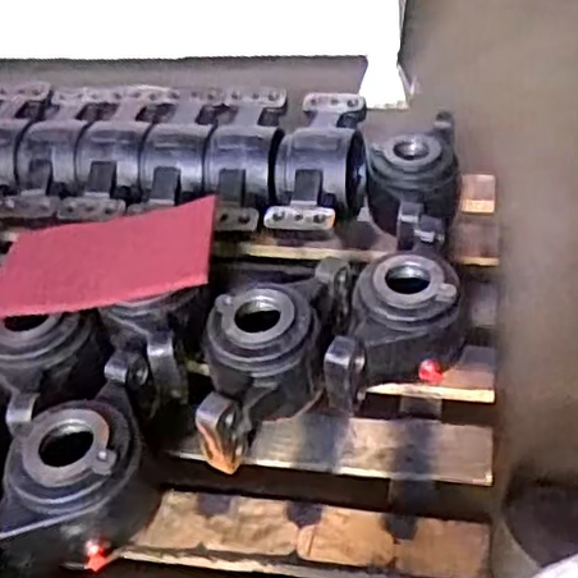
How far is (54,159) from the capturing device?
1.044 m

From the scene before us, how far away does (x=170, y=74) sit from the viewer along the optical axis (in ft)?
5.063

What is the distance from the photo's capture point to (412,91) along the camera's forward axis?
1429 millimetres

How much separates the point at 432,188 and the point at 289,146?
0.191m

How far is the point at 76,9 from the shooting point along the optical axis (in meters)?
1.423

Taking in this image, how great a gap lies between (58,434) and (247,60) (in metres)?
0.964

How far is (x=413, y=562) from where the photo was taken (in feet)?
2.266

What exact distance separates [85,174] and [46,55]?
1.948 feet

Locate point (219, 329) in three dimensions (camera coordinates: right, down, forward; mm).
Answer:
(-66, 38, 793)

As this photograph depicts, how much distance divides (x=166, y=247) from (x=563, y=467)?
1.585ft

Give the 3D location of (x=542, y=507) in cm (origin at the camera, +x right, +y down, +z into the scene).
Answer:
(25.0, 21.3, 78.9)

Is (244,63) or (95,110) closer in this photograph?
(95,110)

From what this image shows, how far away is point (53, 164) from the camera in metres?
1.043

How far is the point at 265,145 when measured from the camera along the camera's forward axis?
987mm

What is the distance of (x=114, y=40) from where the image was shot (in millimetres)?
1467

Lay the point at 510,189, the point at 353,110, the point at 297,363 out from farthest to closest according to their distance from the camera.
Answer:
the point at 510,189
the point at 353,110
the point at 297,363

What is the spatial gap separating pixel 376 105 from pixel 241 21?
0.289 m

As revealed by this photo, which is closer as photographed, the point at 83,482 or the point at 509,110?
the point at 83,482

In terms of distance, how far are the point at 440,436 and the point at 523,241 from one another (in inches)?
18.28

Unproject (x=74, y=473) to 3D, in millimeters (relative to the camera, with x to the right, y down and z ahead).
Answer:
(-171, 148, 680)

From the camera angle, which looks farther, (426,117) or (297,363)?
(426,117)

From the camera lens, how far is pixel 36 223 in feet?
3.352

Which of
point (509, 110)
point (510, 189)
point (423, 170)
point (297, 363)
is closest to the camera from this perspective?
point (297, 363)
